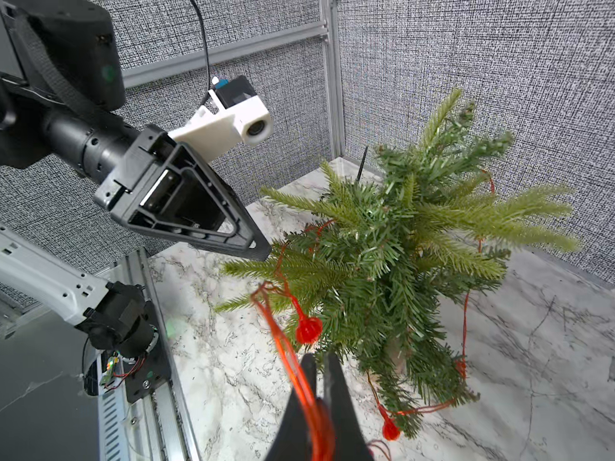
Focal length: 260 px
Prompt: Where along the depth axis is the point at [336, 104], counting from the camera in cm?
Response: Roughly 91.0 cm.

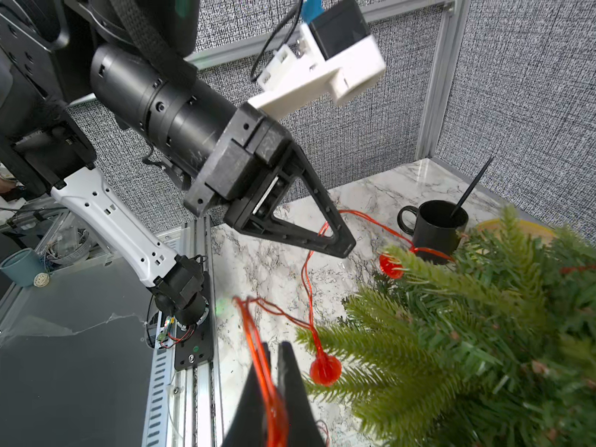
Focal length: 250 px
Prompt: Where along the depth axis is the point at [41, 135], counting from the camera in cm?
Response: Roughly 29.4 cm.

